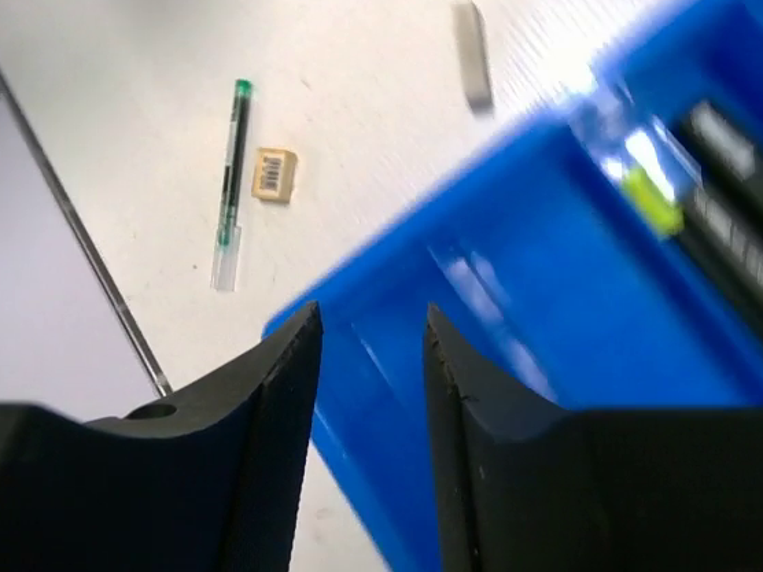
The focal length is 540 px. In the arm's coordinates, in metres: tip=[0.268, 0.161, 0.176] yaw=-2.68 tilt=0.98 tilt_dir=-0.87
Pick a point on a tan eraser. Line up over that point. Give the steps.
Tan eraser: pixel (276, 163)
Going straight down, the gripper lands at: (481, 298)
Offset right in the image: about -0.128 m
Offset up in the image: about 0.082 m
Image right, in the arm's axes = (cos(yaw), sin(yaw)) = (cos(-2.68), sin(-2.68)) = (-0.895, -0.445)
Image up, in the arm's axes = (-sin(yaw), cos(yaw)) = (0.445, -0.895)
Move = offset right * image right + offset up * image up = -0.128 * (-0.895, -0.445) + 0.082 * (0.445, -0.895) = (0.151, -0.016) m
Goal = tip + move = (0.268, 0.161) + (0.151, -0.016) = (0.419, 0.145) m
Distance to move = sqrt(0.151^2 + (-0.016)^2) = 0.152 m
Lined up before moving (within 0.02 m)? 0.152 >= 0.02, so no
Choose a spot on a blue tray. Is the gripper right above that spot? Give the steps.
Blue tray: pixel (529, 251)
Going straight down, the gripper lands at: (481, 298)
Offset right in the image: about 0.026 m
Offset up in the image: about 0.026 m
Image right, in the arm's axes = (cos(yaw), sin(yaw)) = (cos(-2.68), sin(-2.68)) = (-0.895, -0.445)
Image up, in the arm's axes = (-sin(yaw), cos(yaw)) = (0.445, -0.895)
Move = offset right * image right + offset up * image up = 0.026 * (-0.895, -0.445) + 0.026 * (0.445, -0.895) = (-0.012, -0.035) m
Goal = tip + move = (0.268, 0.161) + (-0.012, -0.035) = (0.256, 0.126) m
Distance to move = sqrt((-0.012)^2 + (-0.035)^2) = 0.037 m
Lined up (within 0.02 m)? 0.037 >= 0.02, so no
